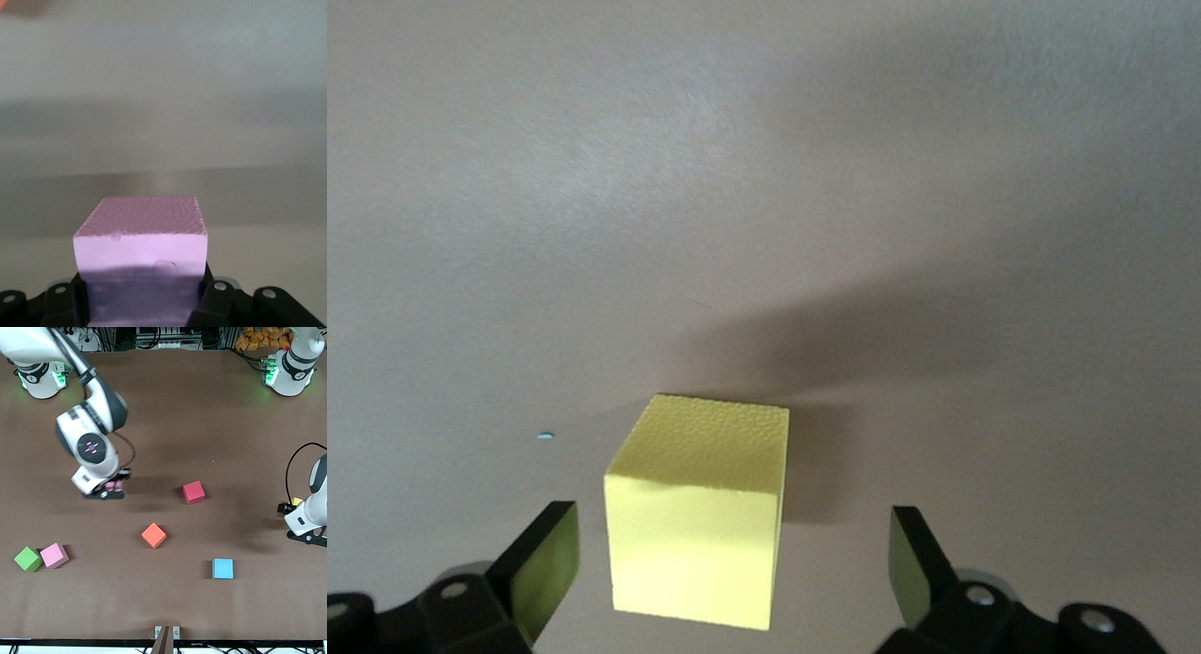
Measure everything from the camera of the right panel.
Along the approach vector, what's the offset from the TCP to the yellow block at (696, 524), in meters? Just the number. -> 0.015
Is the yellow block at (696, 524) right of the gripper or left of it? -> left
